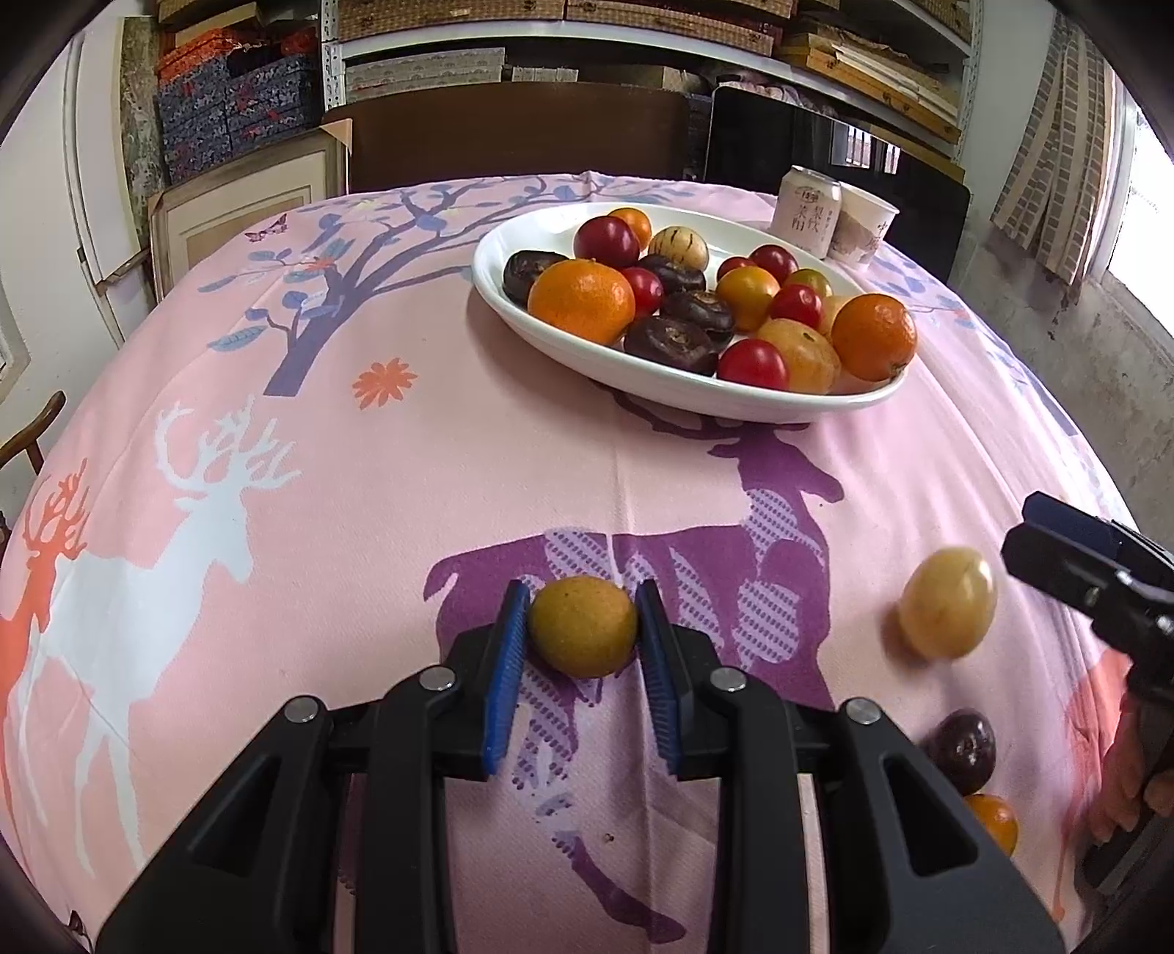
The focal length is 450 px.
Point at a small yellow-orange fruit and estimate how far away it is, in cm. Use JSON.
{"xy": [584, 635], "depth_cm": 10.5}
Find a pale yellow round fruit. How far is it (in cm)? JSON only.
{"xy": [949, 613], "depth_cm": 10.1}
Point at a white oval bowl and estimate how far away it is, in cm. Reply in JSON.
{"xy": [529, 323], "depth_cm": 16.8}
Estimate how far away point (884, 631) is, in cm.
13.2
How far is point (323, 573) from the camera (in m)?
0.133
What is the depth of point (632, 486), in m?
0.166
